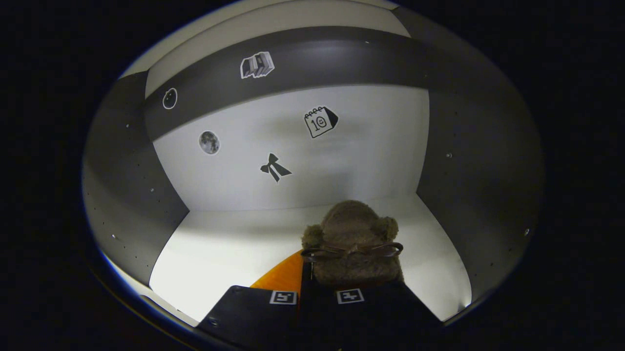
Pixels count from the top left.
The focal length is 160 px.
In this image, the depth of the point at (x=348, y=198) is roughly 25.7 cm.
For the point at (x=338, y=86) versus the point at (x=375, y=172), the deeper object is the point at (x=375, y=172).
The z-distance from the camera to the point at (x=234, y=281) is 14.5 cm.
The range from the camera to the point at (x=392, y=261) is 8.3 cm.
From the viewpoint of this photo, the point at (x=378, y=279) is 7.2 cm away.
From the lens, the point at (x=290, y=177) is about 23.5 cm away.
